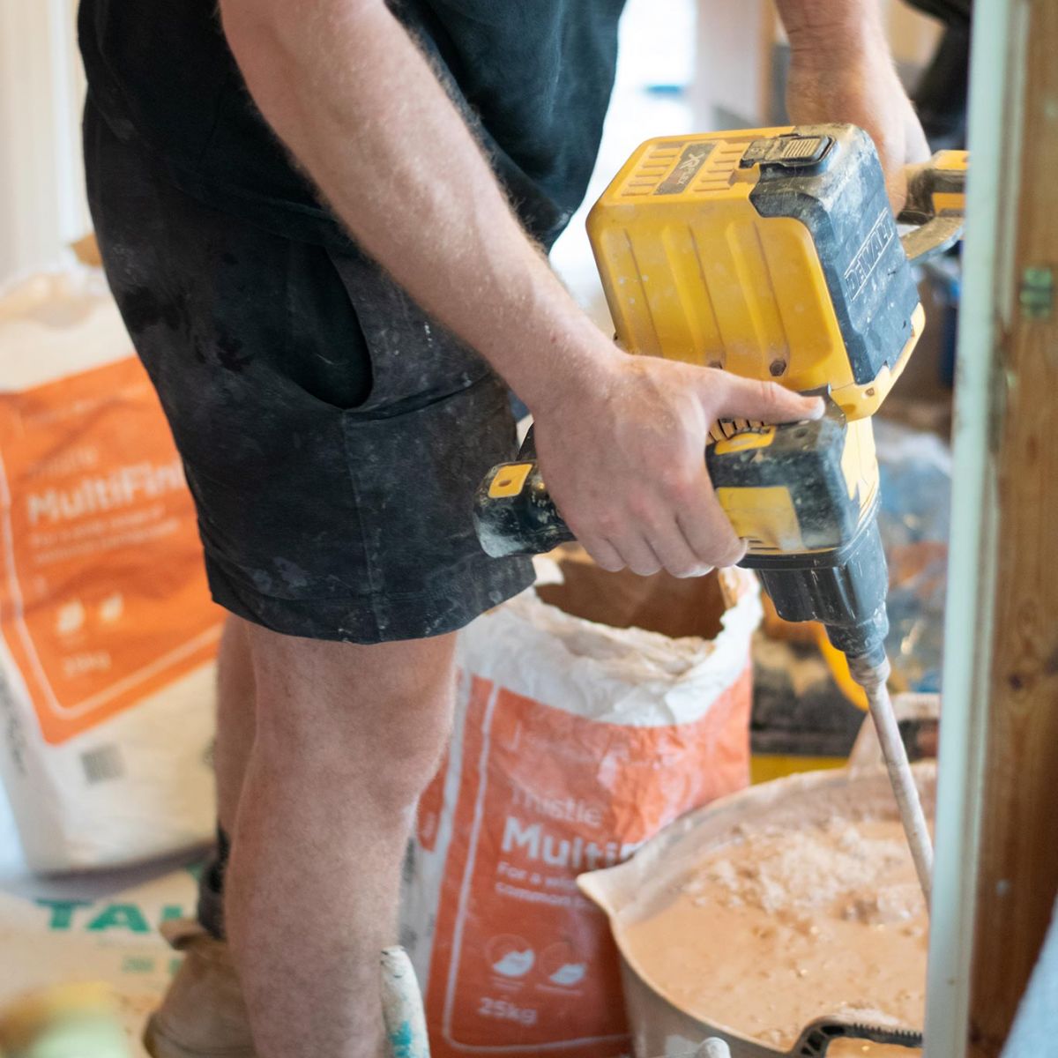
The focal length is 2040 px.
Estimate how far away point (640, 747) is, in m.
1.580
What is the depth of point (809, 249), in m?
1.156
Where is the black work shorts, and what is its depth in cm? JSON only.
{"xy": [305, 416], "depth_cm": 126.1}
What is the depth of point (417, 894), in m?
1.611
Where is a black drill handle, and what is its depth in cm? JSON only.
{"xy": [518, 509], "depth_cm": 117.5}
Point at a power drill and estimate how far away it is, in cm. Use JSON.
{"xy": [786, 321], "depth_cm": 119.1}
